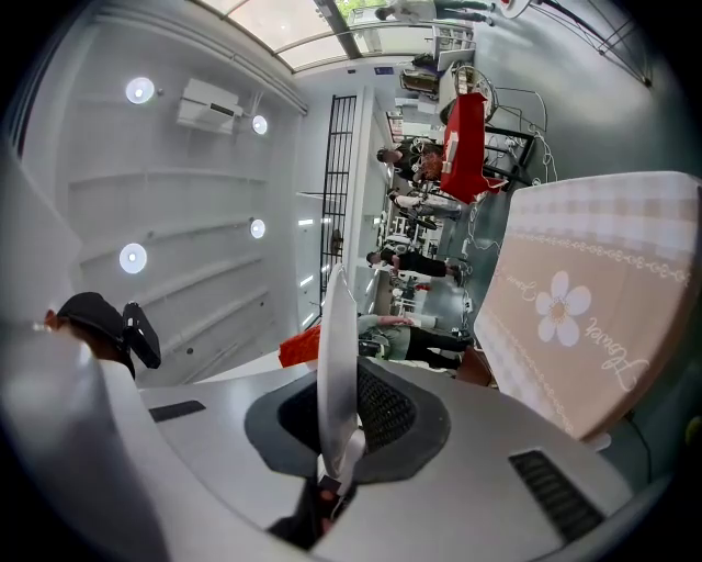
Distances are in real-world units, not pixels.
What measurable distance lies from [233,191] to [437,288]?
6132 millimetres

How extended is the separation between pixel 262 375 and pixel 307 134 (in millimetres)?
6280

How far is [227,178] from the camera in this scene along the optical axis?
11.772ft

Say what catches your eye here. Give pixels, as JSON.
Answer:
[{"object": "plate", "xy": [338, 328]}, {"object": "table", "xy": [581, 319]}]

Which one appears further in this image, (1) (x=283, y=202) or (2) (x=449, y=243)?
(1) (x=283, y=202)

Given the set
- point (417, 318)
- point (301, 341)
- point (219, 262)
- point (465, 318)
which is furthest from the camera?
point (219, 262)

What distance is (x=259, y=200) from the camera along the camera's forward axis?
4.678 m

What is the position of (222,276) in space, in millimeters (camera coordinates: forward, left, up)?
(4213, 3942, -29)

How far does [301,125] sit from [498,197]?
5.822 m

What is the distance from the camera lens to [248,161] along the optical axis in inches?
150.82

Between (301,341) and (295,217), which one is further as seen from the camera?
(295,217)

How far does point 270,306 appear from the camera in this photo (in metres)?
6.055

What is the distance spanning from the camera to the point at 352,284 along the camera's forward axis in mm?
5470

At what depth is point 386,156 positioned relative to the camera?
1756mm

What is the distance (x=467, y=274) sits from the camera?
218.9 cm

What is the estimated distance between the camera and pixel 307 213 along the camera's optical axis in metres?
5.437

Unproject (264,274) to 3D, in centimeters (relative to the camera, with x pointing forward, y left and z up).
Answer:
(558.0, 320.7, 0.6)

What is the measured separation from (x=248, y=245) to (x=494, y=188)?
5859 millimetres
